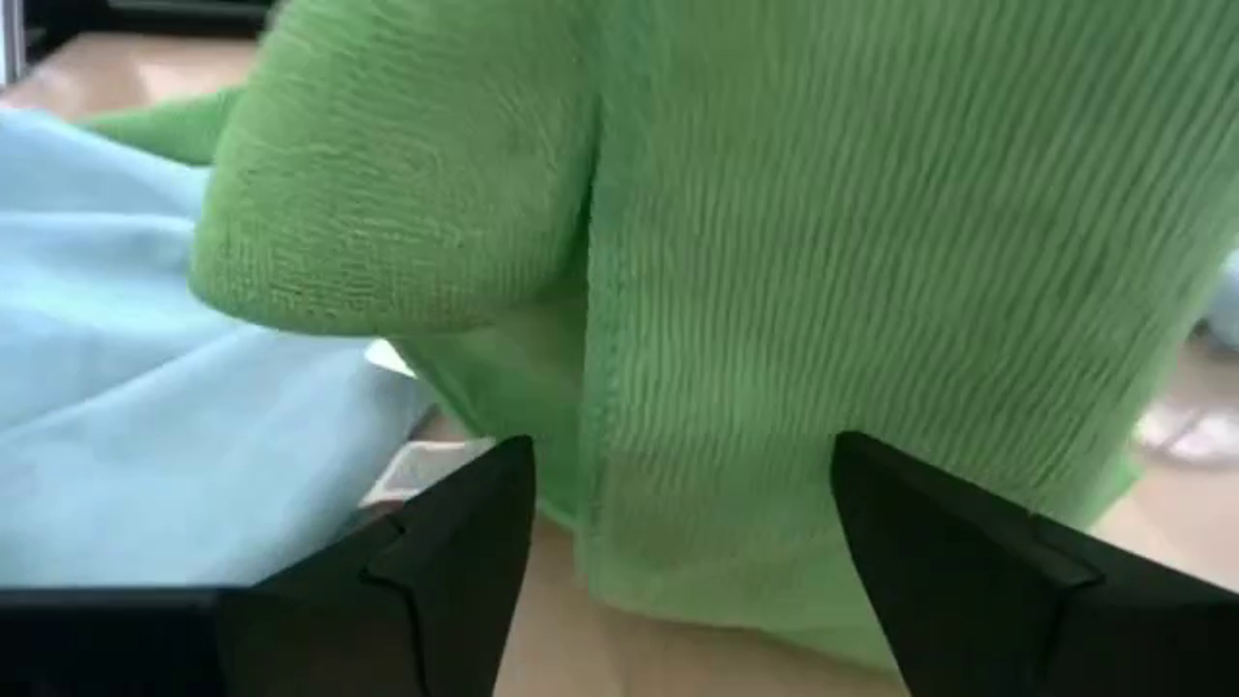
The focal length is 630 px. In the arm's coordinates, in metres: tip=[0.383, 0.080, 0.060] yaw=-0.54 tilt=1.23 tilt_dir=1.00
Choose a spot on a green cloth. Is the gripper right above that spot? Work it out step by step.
Green cloth: at (833, 272)
Where the gripper would land: (681, 470)
Offset right in the image ~ 0.020 m
Offset up in the image ~ 0.011 m
Image right, in the arm's axes = (cos(yaw), sin(yaw)) = (cos(-0.54), sin(-0.54)) = (0.858, -0.514)
Image up, in the arm's axes = (-sin(yaw), cos(yaw)) = (0.514, 0.858)
Move = offset right * image right + offset up * image up = 0.020 * (0.858, -0.514) + 0.011 * (0.514, 0.858) = (0.023, -0.001) m
New position = tip + move = (0.383, 0.080) + (0.023, -0.001) = (0.406, 0.079) m
Distance to move = sqrt(0.023**2 + (-0.001)**2) = 0.023 m
Lined up (within 0.02 m)? 0.023 >= 0.02, so no
